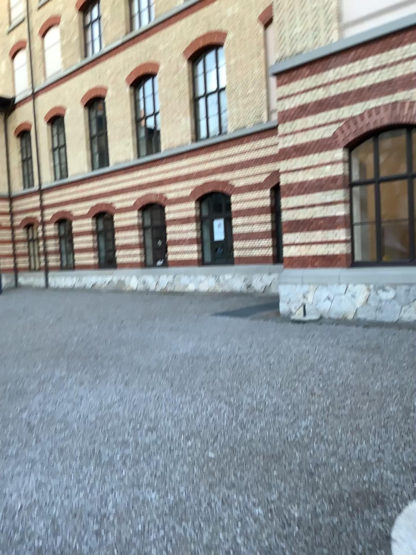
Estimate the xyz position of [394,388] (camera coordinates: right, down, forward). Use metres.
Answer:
(1.84, 1.14, 4.52)

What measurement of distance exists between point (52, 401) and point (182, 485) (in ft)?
7.53

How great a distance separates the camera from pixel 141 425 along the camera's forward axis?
4.09 meters

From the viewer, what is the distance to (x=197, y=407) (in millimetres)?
4441

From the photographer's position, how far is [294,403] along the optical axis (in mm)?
4379

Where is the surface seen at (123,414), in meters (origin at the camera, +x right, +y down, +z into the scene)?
(-0.79, 1.35, 4.37)

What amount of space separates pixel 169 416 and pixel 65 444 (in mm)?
951

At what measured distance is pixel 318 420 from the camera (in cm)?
394

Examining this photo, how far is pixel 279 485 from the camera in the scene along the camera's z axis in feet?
9.69

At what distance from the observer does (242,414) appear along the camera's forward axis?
422 centimetres

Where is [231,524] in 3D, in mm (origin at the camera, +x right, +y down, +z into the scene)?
(139, 1419, 2584)

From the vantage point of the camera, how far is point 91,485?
309cm

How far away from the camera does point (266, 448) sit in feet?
11.5

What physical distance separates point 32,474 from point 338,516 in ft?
6.92

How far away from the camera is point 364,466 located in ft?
10.3
